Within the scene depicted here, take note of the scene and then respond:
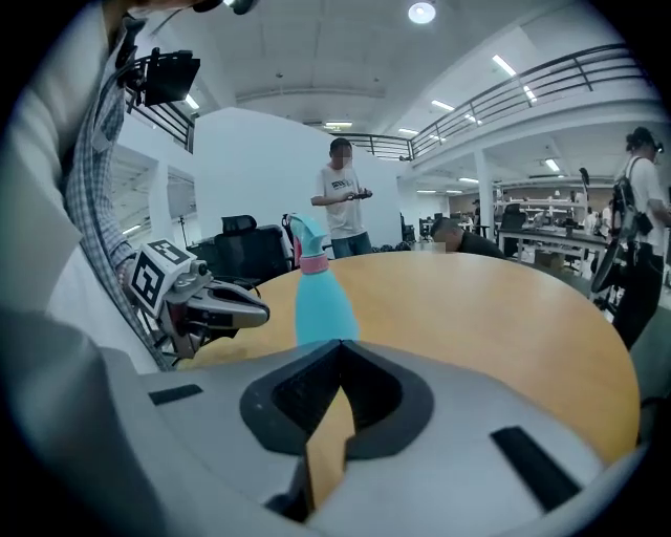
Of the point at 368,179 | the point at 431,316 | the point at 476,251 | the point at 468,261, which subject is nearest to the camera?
the point at 431,316

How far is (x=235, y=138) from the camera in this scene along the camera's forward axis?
199.5cm

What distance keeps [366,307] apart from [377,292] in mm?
85

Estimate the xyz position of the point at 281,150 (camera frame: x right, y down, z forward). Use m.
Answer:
(-0.950, -1.936, 2.267)

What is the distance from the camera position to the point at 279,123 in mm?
2123

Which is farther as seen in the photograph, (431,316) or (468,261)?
(468,261)

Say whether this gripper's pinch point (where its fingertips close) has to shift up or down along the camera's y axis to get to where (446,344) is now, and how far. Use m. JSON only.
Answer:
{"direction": "down", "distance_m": 0.067}

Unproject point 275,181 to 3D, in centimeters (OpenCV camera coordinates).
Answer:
(-104.3, -138.4, 237.8)

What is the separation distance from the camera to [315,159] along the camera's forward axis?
8.088 feet

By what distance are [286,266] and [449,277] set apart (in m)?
2.014

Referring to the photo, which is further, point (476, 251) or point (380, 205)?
point (380, 205)

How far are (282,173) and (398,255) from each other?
98.28 inches

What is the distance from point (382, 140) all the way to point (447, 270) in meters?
5.487

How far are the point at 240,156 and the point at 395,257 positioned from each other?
9.632 ft

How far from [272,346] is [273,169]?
2.866 m

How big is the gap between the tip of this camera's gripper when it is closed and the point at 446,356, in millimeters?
187

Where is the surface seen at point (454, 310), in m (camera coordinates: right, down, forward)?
(0.235, 0.093, 0.271)

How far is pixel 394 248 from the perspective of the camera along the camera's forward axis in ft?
10.909

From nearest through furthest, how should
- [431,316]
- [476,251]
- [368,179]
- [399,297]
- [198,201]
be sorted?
[431,316] < [399,297] < [476,251] < [198,201] < [368,179]

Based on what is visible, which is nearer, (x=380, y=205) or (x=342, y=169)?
(x=342, y=169)

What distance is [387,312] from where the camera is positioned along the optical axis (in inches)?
12.38

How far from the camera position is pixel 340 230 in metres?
1.683

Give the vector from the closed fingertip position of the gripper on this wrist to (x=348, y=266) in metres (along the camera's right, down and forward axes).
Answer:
(0.055, -0.044, 0.587)

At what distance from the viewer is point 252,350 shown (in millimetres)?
240

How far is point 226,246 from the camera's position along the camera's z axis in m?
1.218

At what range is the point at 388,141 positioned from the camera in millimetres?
4185

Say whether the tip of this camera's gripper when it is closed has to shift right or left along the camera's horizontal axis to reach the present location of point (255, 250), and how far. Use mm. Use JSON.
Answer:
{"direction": "left", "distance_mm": 823}
